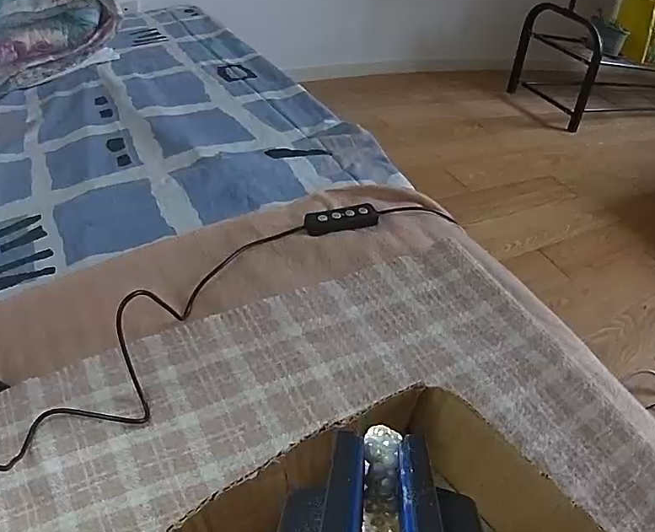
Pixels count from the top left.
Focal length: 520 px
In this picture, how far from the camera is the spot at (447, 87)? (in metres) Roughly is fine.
Its depth is about 1.74 m.
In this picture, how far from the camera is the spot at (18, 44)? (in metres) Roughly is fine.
Its depth is about 0.75 m.
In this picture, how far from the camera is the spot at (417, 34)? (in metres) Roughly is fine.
Its depth is about 1.72 m.
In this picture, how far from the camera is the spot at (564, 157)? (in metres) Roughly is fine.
Its depth is about 1.41 m.
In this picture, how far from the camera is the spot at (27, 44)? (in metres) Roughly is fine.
Its depth is about 0.76 m.
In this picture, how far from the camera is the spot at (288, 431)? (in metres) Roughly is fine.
Its depth is about 0.32 m.
